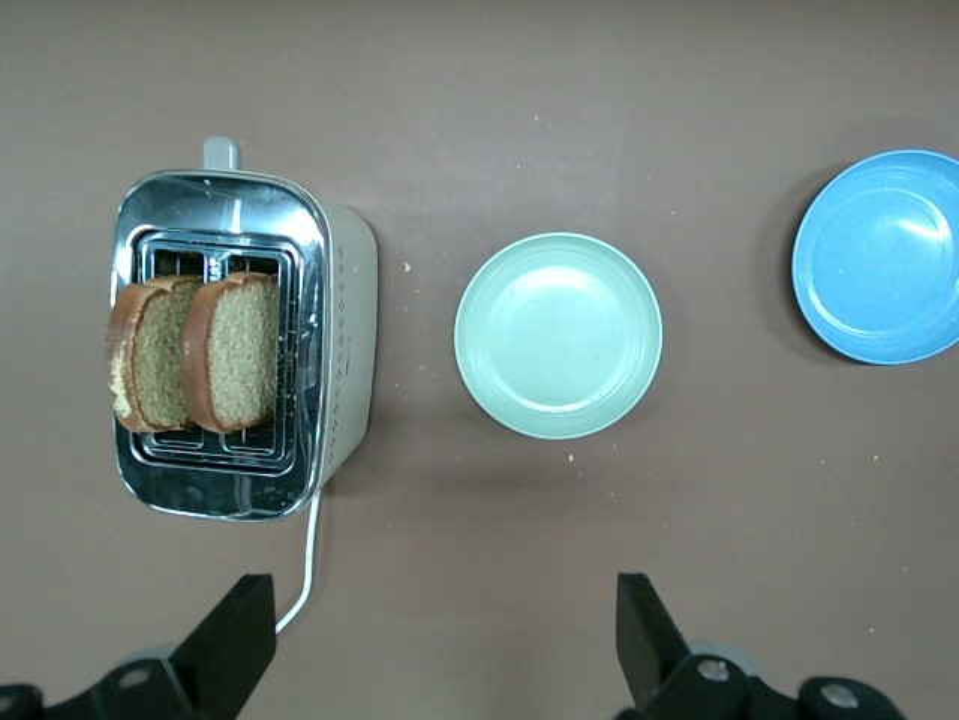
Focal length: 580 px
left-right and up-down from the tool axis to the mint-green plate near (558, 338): 82 mm to the right / 54 mm up
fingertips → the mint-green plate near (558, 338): 427 mm
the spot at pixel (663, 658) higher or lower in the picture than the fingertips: lower
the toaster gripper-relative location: 172 mm to the left / 140 mm up / 238 mm forward
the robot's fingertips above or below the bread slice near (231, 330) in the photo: below
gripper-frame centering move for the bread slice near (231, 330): 155 mm to the left / 66 mm up
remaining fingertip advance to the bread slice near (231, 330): 219 mm
